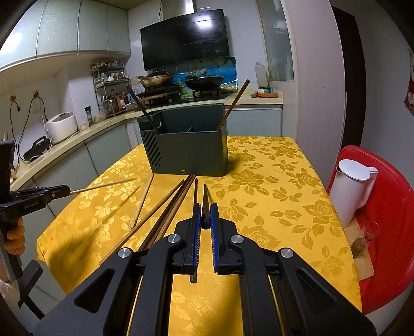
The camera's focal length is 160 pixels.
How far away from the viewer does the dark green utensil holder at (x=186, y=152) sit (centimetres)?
37.5
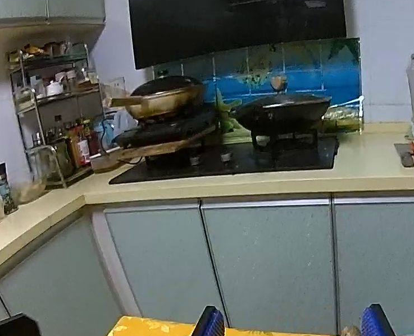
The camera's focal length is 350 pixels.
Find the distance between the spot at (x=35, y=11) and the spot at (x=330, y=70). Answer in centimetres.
120.7
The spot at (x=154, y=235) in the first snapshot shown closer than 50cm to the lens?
Yes.
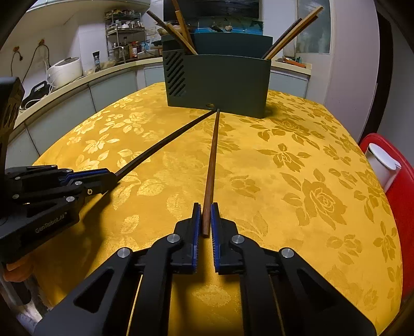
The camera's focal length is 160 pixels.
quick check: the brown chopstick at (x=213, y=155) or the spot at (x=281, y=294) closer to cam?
spot at (x=281, y=294)
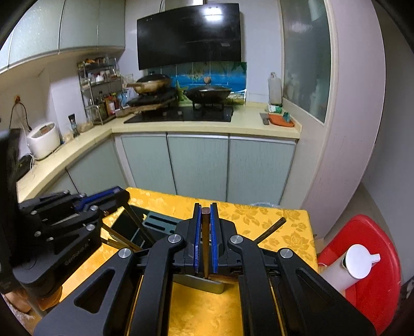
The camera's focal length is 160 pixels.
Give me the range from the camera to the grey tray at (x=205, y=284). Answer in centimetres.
22.7
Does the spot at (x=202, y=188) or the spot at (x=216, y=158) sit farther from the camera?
spot at (x=202, y=188)
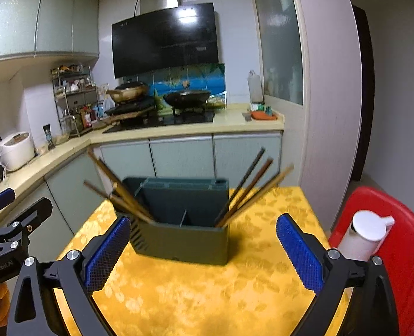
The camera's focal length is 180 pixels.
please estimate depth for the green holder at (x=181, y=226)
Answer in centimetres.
28.8
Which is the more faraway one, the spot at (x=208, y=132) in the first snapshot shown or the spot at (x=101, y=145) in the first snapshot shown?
spot at (x=101, y=145) in the first snapshot shown
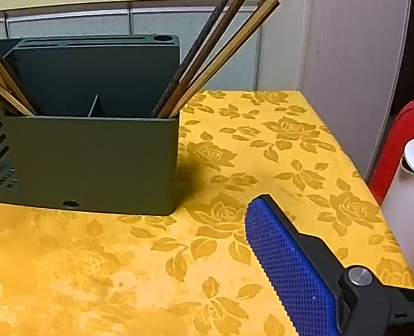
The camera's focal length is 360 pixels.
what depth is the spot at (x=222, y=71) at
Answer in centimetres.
107.4
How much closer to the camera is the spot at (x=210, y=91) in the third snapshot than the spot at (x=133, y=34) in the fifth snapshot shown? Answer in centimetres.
77.6
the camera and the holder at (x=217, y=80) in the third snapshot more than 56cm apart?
No.
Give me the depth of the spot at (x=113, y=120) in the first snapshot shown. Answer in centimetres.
102.0
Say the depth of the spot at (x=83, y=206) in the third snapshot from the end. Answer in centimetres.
11.8
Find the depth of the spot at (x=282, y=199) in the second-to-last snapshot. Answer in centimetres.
50.0
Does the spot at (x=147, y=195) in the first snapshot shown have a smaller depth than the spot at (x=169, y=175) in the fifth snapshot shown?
Yes.
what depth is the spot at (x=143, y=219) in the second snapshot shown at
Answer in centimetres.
107.3
